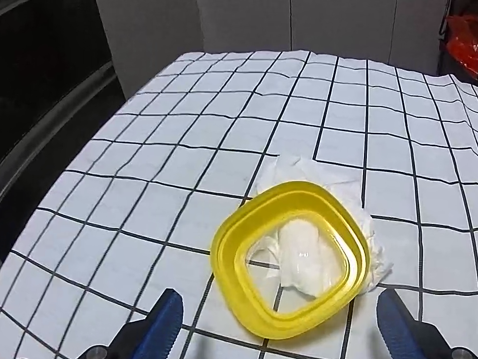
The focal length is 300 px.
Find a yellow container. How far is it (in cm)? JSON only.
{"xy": [298, 199], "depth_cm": 15.9}
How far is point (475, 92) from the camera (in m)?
0.310
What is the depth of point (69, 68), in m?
0.459
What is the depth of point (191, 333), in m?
0.146
